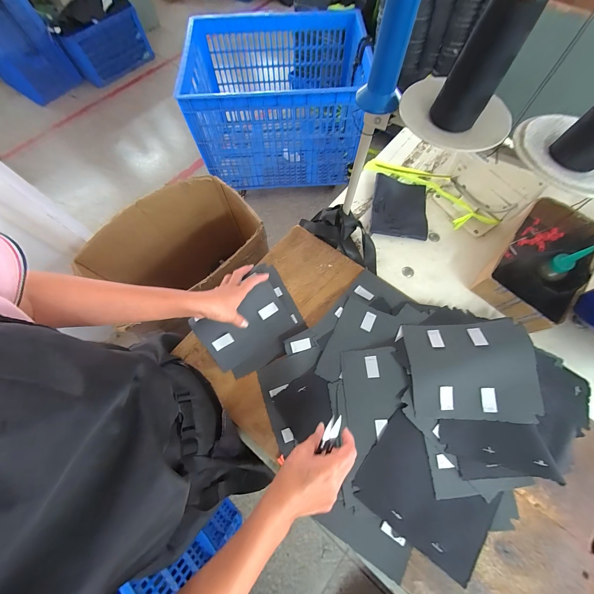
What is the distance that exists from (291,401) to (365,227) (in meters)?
0.419

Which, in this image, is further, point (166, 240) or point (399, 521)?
point (166, 240)

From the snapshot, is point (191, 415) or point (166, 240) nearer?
point (191, 415)

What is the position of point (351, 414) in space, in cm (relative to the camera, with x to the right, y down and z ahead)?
(9.3, 19.9, 43.0)

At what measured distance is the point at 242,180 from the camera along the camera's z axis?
1587 millimetres

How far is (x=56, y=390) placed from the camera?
160 millimetres

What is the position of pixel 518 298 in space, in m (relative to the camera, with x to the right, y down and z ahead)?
(0.405, 0.002, 0.462)

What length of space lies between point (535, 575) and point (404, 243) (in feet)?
1.897

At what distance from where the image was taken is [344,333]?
480 millimetres

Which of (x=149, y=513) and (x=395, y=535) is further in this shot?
(x=395, y=535)

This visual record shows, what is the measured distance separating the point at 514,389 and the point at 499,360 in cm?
4.9

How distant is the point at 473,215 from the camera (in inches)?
22.65

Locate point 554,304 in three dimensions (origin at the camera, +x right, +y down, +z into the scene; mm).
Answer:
(446, 13, 438)

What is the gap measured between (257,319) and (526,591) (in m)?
0.572

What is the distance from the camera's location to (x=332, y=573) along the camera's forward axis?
972mm

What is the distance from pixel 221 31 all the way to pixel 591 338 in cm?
217.2

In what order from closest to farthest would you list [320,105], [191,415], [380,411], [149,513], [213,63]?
[149,513] < [191,415] < [380,411] < [320,105] < [213,63]

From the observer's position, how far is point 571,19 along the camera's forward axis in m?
0.977

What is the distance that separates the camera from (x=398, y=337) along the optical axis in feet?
1.550

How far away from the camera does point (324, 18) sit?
122.7 cm

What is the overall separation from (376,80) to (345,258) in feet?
1.004

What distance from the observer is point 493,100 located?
27.5cm

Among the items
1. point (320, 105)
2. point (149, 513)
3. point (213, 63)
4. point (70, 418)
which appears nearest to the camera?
point (70, 418)
